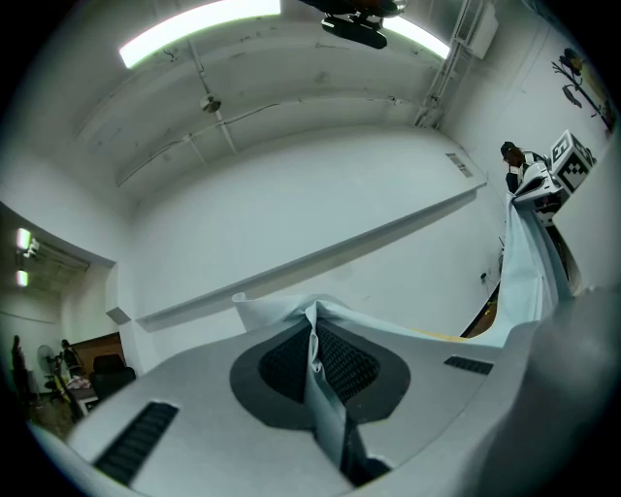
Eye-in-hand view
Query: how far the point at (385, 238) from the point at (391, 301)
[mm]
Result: roughly 571 mm
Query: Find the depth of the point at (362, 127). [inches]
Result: roughly 68.3 in
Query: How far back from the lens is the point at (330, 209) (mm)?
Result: roughly 1212 mm
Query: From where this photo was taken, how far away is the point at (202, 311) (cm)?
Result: roughly 105.1 cm
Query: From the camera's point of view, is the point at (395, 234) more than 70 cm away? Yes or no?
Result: yes
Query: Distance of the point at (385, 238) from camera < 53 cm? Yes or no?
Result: no
